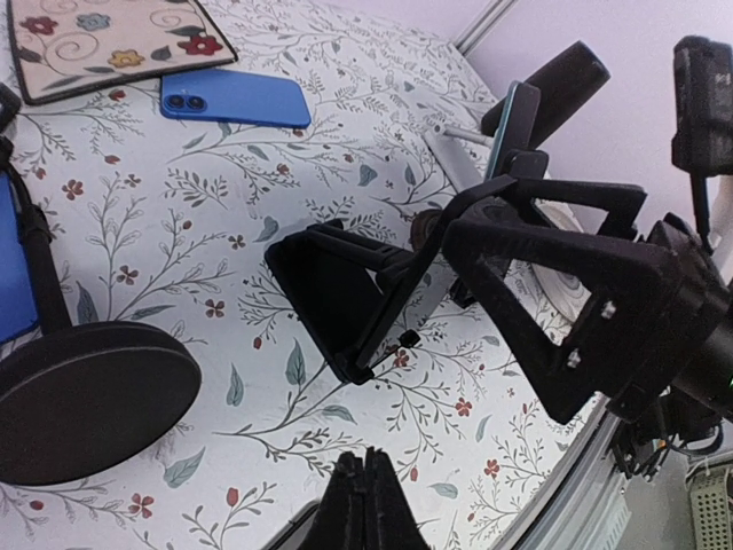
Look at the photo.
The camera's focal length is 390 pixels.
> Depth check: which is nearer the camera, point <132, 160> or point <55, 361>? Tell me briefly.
The closer one is point <55, 361>.
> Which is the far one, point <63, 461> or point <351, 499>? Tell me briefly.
Point <63, 461> is further.
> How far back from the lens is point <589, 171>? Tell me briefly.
It's roughly 631 mm from the lens.
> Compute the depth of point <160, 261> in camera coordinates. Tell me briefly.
Its depth is about 235 mm.
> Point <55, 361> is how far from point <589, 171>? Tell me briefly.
Roughly 776 mm.
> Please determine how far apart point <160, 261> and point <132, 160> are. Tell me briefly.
Best guess: 89 mm.
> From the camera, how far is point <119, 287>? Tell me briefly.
Maybe 213 mm.
